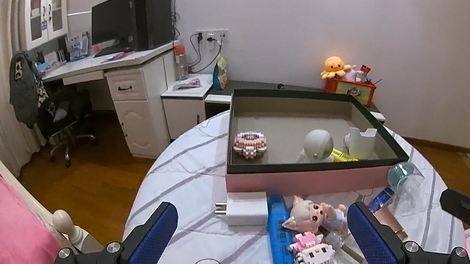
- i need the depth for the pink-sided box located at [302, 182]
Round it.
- 26cm.
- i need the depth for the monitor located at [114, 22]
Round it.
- 106cm.
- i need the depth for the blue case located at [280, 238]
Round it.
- 21cm.
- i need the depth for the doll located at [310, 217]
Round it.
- 22cm.
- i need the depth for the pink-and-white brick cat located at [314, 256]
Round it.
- 18cm.
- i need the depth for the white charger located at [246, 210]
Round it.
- 23cm.
